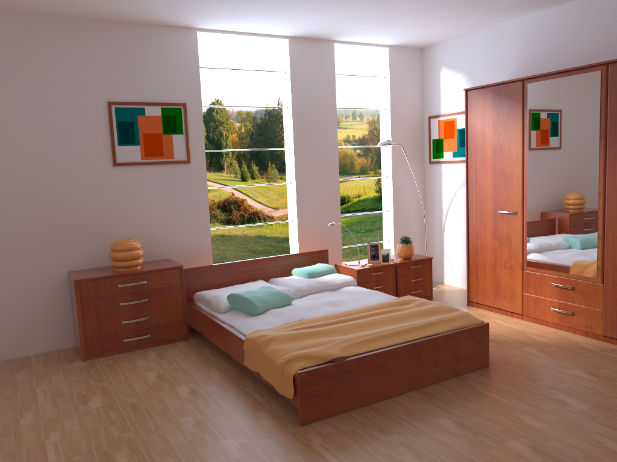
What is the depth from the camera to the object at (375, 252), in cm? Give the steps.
Edges: (374, 242), (374, 263)
Actual span parallel to the image plane: about 20.1 cm
Apparent span = 263 - 242 = 21 px
Focal length: about 530 px
Depth = focal length * actual span / apparent span = 530 * 20.1 / 21 = 507.3 cm
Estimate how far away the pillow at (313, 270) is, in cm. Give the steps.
Edges: (292, 275), (334, 266)
Actual span parallel to the image plane: about 38.5 cm
Apparent span = sqrt((334 - 292)^2 + (275 - 266)^2) = 43 px
Depth = focal length * actual span / apparent span = 530 * 38.5 / 43 = 474.5 cm
